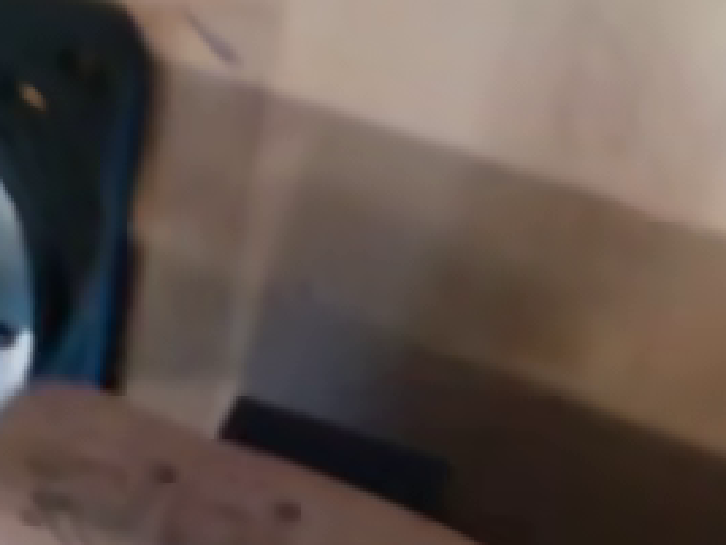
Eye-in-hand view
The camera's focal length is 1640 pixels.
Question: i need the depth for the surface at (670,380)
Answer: 32.6 centimetres.

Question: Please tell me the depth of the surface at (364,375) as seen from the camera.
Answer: 34.8 centimetres.

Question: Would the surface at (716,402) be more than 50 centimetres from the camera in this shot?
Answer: No.

